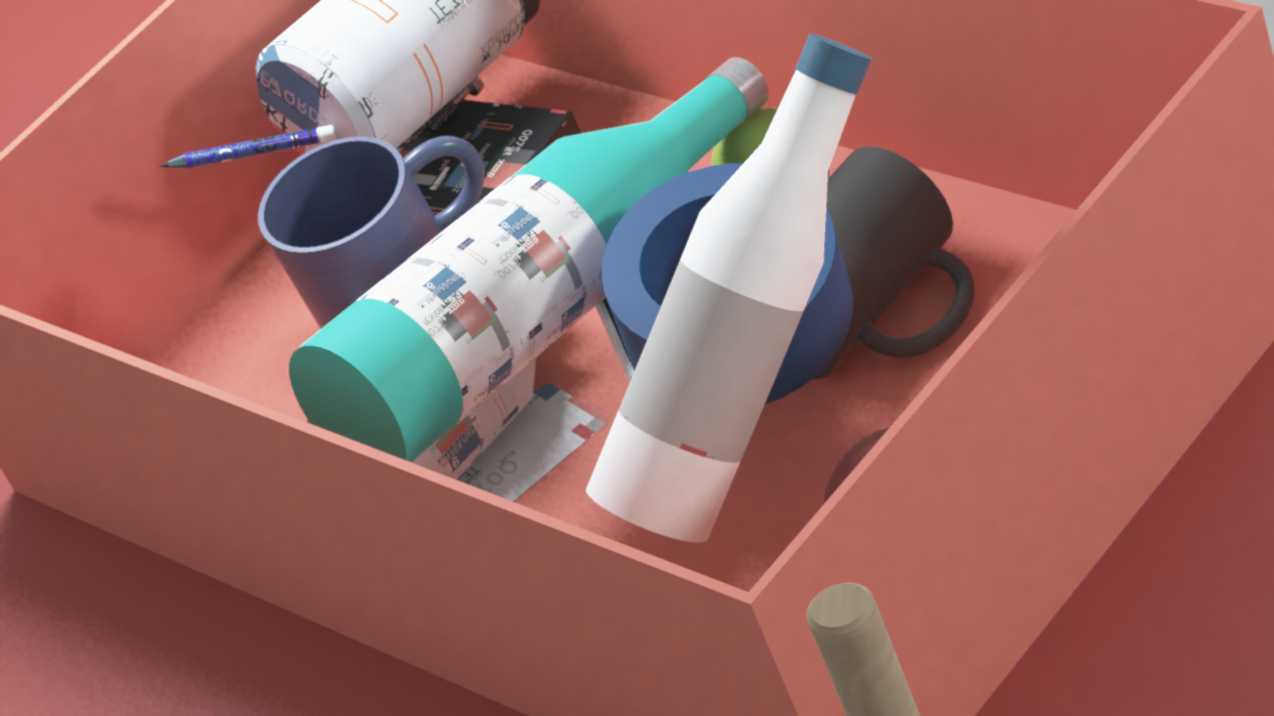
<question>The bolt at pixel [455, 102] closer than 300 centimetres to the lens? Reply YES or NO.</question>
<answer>YES</answer>
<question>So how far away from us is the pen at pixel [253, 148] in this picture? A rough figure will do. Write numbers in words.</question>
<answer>One hundred eighty-five centimetres</answer>
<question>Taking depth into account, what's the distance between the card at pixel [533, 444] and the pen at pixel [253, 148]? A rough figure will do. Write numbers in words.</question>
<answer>Twenty-three centimetres</answer>
